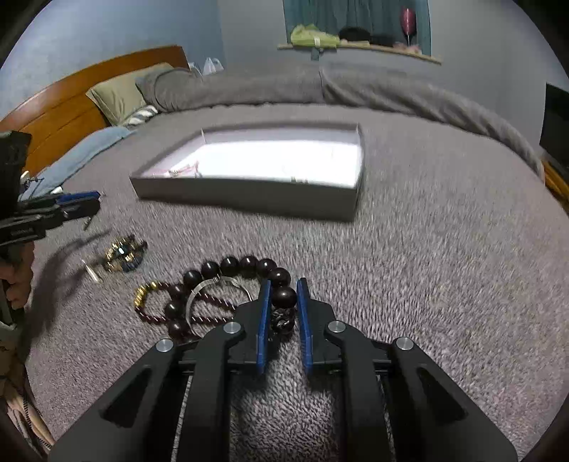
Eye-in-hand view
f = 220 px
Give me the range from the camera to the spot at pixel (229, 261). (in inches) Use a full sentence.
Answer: The spot at pixel (229, 261) sits 5.9 inches from the camera.
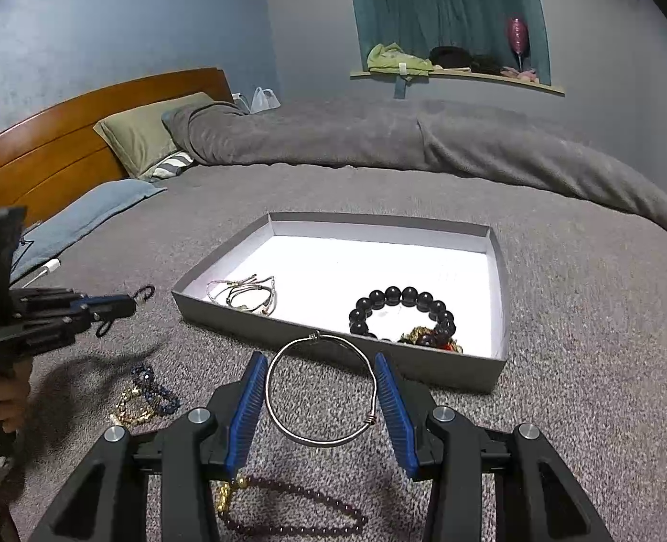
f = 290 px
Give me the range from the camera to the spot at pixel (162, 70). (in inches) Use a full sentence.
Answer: The spot at pixel (162, 70) sits 47.8 inches from the camera.
